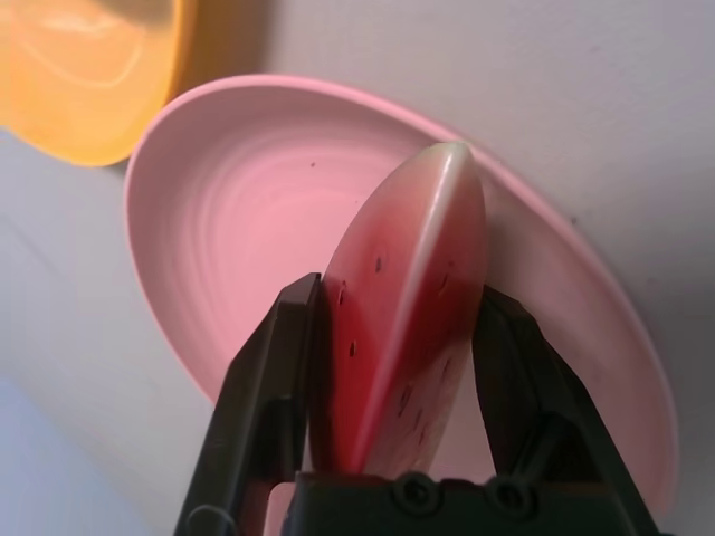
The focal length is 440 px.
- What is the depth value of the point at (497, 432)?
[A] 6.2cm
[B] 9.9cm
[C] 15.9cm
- B
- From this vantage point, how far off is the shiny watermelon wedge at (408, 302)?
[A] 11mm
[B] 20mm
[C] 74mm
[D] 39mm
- C
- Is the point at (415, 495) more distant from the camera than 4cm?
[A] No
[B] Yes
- B
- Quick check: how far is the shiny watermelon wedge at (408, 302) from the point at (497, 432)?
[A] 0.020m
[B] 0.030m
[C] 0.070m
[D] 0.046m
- D
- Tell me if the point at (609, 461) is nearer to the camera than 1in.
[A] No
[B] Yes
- A
